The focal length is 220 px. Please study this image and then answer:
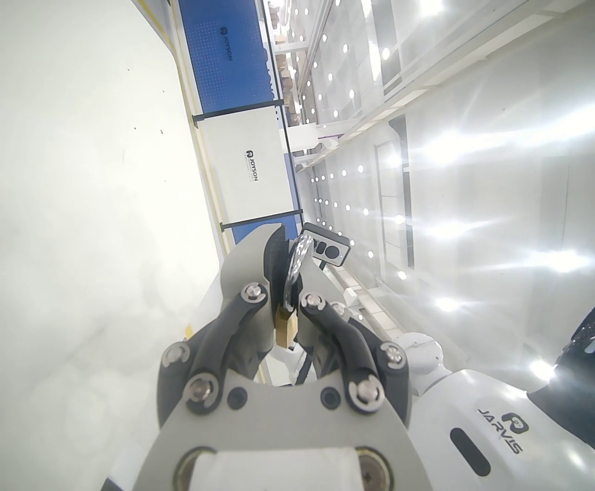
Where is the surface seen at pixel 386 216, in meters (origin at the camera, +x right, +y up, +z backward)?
(2.436, 0.717, -5.513)

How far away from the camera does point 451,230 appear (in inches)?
141.95

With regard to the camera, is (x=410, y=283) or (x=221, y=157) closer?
(x=221, y=157)

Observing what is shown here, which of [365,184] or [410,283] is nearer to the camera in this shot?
[410,283]

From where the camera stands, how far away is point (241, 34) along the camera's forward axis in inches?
87.96

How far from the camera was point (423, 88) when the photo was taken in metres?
3.398

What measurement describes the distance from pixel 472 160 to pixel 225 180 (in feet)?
10.995

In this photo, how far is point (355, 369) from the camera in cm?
7.6

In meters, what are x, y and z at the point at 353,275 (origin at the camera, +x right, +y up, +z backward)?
(2.294, -1.096, -7.935)

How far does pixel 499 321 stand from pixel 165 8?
5.748 m

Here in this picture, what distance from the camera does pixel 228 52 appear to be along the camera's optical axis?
2322 millimetres

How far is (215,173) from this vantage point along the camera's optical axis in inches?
104.78

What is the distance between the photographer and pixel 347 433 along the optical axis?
0.205ft

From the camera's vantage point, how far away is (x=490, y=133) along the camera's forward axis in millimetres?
2564

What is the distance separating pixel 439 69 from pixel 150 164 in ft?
13.536

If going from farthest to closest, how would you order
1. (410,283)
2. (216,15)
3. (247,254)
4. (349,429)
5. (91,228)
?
(410,283) → (216,15) → (91,228) → (247,254) → (349,429)

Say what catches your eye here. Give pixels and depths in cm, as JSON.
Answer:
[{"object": "silver shackle", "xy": [297, 255], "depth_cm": 14.3}]

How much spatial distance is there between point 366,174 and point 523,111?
380.8 centimetres
